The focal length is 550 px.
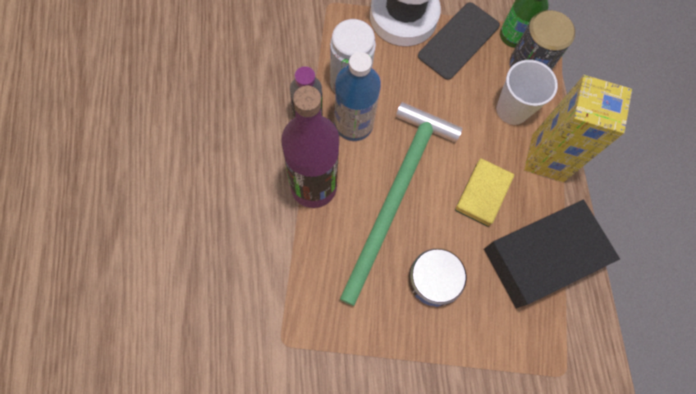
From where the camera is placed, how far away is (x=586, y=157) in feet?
2.647

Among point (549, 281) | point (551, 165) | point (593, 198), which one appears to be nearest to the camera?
point (549, 281)

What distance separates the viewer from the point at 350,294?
0.815 m

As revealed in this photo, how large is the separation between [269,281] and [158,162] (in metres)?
0.272

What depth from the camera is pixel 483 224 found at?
34.60 inches

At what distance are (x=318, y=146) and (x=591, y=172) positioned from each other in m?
1.331

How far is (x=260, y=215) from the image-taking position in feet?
2.874

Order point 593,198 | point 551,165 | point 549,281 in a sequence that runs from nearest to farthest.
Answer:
point 549,281 < point 551,165 < point 593,198

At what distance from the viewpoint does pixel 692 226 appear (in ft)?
5.554

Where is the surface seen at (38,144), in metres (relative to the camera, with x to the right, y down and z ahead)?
(-0.509, -0.087, 0.900)

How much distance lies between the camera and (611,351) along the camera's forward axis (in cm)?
83.0

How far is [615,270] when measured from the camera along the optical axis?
5.389 ft

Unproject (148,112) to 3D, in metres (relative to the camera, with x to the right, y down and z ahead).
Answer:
(-0.336, -0.143, 0.924)

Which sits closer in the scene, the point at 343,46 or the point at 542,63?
the point at 343,46

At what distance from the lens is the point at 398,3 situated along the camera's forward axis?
2.987 ft

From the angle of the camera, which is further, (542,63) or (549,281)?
(542,63)

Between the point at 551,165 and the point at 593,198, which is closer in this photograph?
the point at 551,165

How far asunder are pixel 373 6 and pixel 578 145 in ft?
1.393

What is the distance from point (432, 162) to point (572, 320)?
1.074 feet

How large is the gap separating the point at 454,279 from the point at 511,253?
0.093 meters

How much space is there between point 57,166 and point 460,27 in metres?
0.725

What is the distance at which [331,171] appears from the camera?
751 millimetres

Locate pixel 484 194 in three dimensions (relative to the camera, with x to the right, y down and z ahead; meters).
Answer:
(0.217, -0.003, 0.870)
